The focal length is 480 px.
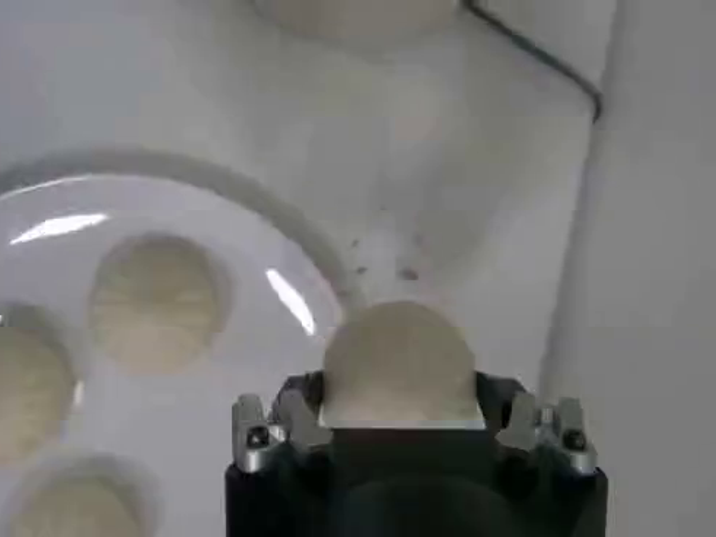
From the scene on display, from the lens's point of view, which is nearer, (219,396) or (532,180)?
(219,396)

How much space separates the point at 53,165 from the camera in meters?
0.322

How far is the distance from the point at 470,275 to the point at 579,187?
0.478 ft

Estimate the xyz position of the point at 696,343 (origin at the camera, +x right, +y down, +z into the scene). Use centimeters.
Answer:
(23.0, 5.1, 31.6)

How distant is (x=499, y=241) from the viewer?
417 mm

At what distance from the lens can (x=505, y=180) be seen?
0.423 m

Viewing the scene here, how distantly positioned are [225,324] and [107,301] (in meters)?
0.076

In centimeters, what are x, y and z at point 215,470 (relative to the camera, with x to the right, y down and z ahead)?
(-10.0, 14.1, 33.8)

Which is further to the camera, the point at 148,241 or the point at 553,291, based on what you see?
the point at 553,291

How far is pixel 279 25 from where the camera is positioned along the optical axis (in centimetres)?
37.3

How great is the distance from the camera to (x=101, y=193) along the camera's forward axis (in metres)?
0.317

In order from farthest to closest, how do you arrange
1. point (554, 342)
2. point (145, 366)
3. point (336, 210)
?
point (554, 342), point (336, 210), point (145, 366)

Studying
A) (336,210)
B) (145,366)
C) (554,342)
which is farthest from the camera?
(554,342)

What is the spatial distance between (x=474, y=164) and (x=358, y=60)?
129mm

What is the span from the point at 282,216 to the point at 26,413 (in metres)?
0.205

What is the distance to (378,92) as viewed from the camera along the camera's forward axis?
0.393 meters

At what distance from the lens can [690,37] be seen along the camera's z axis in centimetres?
38.9

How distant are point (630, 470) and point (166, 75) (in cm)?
43.5

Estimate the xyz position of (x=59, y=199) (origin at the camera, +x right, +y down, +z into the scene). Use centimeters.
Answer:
(-18.7, -4.3, 30.9)

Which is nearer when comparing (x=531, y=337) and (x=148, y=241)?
(x=148, y=241)

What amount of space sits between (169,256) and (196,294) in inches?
1.21

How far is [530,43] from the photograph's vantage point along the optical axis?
0.441 m

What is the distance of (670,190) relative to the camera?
0.368m
